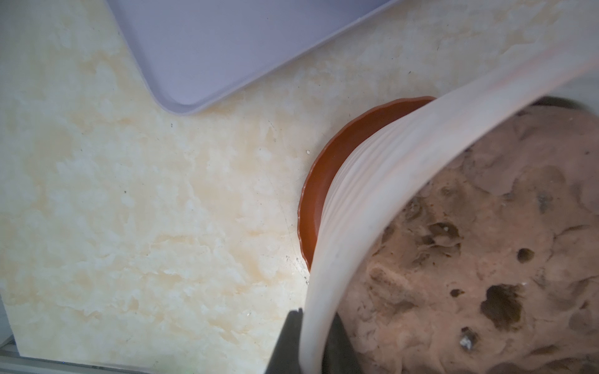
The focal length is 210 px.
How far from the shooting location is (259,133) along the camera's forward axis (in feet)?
0.690

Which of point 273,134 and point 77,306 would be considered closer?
point 273,134

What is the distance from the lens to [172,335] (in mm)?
276

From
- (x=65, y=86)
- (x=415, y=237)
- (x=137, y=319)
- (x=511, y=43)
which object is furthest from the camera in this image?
(x=137, y=319)

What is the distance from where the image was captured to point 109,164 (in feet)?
0.749

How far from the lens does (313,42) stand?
0.187 metres

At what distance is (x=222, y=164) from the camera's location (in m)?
0.220

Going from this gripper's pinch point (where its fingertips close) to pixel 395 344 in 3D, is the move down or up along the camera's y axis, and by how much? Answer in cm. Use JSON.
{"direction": "down", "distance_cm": 2.5}

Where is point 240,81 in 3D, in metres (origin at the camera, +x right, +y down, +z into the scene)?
(-0.061, -0.101, 0.198)

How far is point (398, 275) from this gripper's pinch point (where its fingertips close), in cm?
5.1

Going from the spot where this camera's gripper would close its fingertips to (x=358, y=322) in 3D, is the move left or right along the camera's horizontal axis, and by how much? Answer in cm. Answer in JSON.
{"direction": "right", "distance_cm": 2.9}

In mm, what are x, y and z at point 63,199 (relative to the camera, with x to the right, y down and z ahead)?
(-280, 4, 244)

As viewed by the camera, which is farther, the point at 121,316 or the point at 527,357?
the point at 121,316

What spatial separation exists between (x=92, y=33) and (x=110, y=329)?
0.331 metres

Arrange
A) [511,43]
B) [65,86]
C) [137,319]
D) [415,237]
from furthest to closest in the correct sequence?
[137,319] → [65,86] → [511,43] → [415,237]

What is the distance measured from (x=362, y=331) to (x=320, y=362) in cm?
6.0

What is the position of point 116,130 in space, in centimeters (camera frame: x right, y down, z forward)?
(-19.8, -6.4, 22.0)

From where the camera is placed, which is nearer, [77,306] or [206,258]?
[206,258]

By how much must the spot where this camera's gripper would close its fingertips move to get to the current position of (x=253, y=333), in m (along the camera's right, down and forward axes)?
(-0.065, 0.113, 0.169)

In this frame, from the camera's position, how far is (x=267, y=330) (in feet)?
0.860

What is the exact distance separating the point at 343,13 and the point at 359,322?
0.221 m

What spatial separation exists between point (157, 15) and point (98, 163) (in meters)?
0.156

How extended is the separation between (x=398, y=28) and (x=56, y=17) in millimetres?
319

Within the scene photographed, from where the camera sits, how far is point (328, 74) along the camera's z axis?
194mm

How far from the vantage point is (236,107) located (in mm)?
206

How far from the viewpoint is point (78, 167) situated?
0.233m

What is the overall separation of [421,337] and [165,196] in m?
0.256
